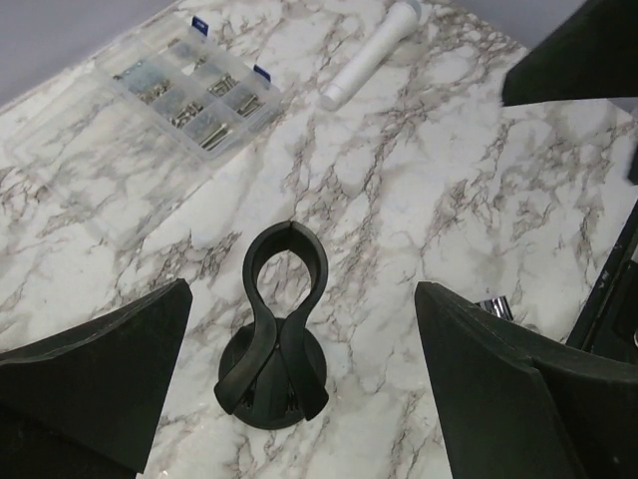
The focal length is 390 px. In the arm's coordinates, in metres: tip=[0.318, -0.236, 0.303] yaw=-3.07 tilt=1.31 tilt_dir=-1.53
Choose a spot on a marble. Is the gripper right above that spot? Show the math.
Marble: at (424, 182)
Spot straight below the gripper: (298, 323)
Offset right in the picture ≈ 0.172 m
Offset up in the picture ≈ 0.245 m
Picture right, in the arm's axes = (cos(yaw), sin(yaw)) = (cos(-3.07), sin(-3.07)) = (-0.997, -0.072)
Picture up, in the arm's axes = (-sin(yaw), cos(yaw)) = (0.072, -0.997)
Move = offset right · picture right + offset up · picture up = 0.172 · (-0.997, -0.072) + 0.245 · (0.072, -0.997) = (-0.154, -0.257) m
New position = tip + move = (0.318, -0.236) + (-0.154, -0.257) = (0.164, -0.493) m
Distance to move = √((-0.154)² + (-0.257)²) = 0.300 m
Lined up (within 0.02 m)? 0.300 ≥ 0.02, so no
